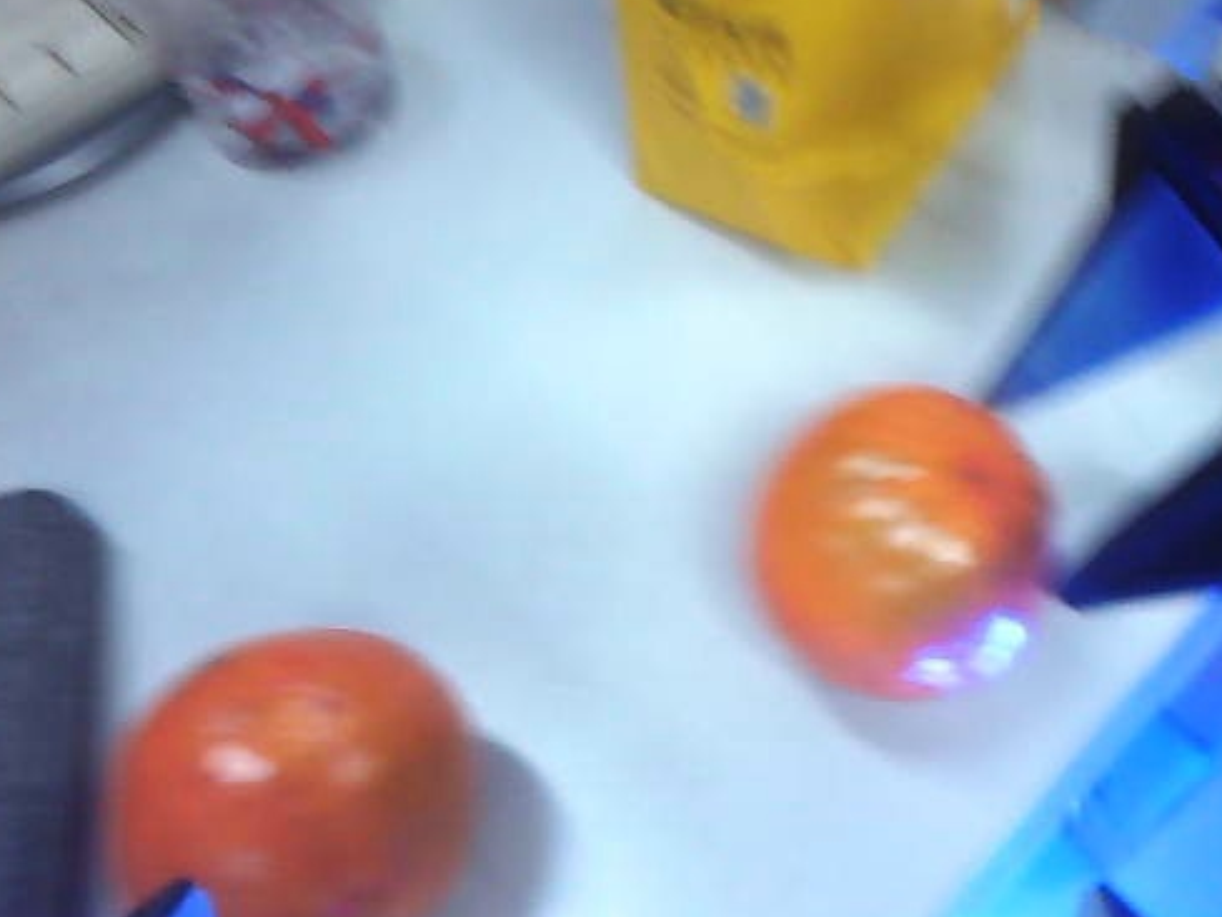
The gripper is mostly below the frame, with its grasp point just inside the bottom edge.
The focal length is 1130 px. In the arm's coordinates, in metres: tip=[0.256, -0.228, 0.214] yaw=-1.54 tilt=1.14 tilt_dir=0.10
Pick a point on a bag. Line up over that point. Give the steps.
Bag: pixel (792, 28)
Spot straight below the gripper: below the image
Error right in the image ~ 0.006 m
Error up in the image ~ 0.249 m
Image right, in the arm's axes = (cos(yaw), sin(yaw)) = (cos(-1.54), sin(-1.54)) = (0.031, -1.000)
Image up, in the arm's axes = (-sin(yaw), cos(yaw)) = (1.000, 0.031)
Move = error right * image right + error up * image up = 0.006 * (0.031, -1.000) + 0.249 * (1.000, 0.031) = (0.249, 0.002) m
New position = tip + move = (0.256, -0.228) + (0.249, 0.002) = (0.505, -0.226) m
Distance to move = sqrt(0.249**2 + 0.002**2) = 0.249 m
Lined up before moving (within 0.02 m)? 0.249 >= 0.02, so no
